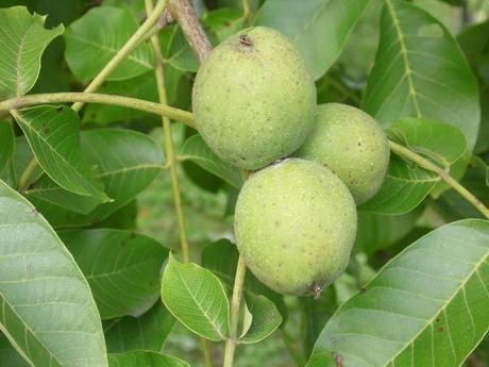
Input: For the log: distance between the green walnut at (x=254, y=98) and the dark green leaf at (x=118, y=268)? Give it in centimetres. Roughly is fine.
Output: About 11 centimetres apart.
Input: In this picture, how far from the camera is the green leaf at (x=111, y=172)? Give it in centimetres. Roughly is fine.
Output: Maybe 48 centimetres.
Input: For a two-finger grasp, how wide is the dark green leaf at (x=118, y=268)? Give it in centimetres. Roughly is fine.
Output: It measures about 4 centimetres.
